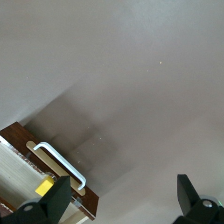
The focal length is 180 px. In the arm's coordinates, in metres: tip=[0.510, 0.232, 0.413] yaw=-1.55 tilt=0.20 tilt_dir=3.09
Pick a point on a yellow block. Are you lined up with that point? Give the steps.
Yellow block: pixel (44, 185)
Where the gripper would land: (133, 90)
Error right in the image ~ -0.228 m
Error up in the image ~ -0.211 m
Image right, in the arm's axes = (cos(yaw), sin(yaw)) = (cos(-1.55), sin(-1.55)) = (0.021, -1.000)
Image up, in the arm's axes = (-sin(yaw), cos(yaw)) = (1.000, 0.021)
Move = error right * image right + error up * image up = -0.228 * (0.021, -1.000) + (-0.211) * (1.000, 0.021) = (-0.216, 0.224) m
Goal = tip + move = (0.510, 0.232) + (-0.216, 0.224) = (0.294, 0.456) m
Length of the move = sqrt((-0.216)**2 + 0.224**2) = 0.311 m
Lined up (within 0.02 m)? 0.311 >= 0.02, so no
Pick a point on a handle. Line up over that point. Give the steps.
Handle: pixel (61, 161)
Where the gripper would land: (133, 90)
Error right in the image ~ -0.185 m
Error up in the image ~ -0.153 m
Image right, in the arm's axes = (cos(yaw), sin(yaw)) = (cos(-1.55), sin(-1.55)) = (0.021, -1.000)
Image up, in the arm's axes = (-sin(yaw), cos(yaw)) = (1.000, 0.021)
Move = error right * image right + error up * image up = -0.185 * (0.021, -1.000) + (-0.153) * (1.000, 0.021) = (-0.157, 0.182) m
Goal = tip + move = (0.510, 0.232) + (-0.157, 0.182) = (0.353, 0.414) m
Length of the move = sqrt((-0.157)**2 + 0.182**2) = 0.240 m
Lined up already (within 0.02 m)? 0.240 >= 0.02, so no
